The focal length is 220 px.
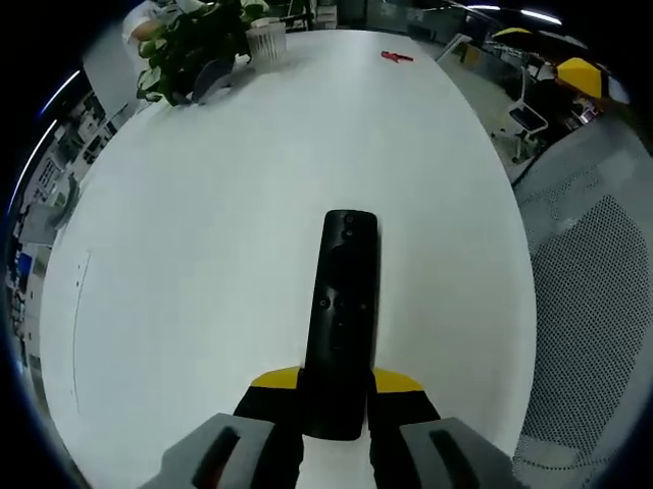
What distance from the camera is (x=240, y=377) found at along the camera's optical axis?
4.82 inches

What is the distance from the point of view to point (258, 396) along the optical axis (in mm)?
71

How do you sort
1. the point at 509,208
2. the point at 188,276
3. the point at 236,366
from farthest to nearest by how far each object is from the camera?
the point at 509,208 > the point at 188,276 > the point at 236,366

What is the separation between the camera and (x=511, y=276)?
0.145m

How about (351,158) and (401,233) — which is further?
(351,158)

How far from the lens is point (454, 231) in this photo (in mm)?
161

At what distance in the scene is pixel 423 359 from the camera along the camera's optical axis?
127mm

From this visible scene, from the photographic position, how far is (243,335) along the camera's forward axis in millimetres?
133

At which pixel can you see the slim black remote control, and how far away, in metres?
(341, 318), 0.118 metres

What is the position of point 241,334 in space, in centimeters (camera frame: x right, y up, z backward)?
(-6.8, -5.0, -13.4)

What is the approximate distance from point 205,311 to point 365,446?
0.151 metres

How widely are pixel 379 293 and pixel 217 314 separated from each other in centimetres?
11.8

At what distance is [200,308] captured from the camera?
0.140m

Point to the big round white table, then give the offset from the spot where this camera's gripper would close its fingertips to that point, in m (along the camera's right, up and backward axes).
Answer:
[204,255], offset (-0.110, 0.057, -0.032)

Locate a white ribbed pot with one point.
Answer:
(268, 44)

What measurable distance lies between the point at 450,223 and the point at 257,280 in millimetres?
161

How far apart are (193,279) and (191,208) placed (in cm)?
7.9

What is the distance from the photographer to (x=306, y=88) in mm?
262

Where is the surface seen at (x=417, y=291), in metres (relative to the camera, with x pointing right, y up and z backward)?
(0.056, -0.021, -0.144)

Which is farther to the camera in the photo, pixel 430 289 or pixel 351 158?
pixel 351 158
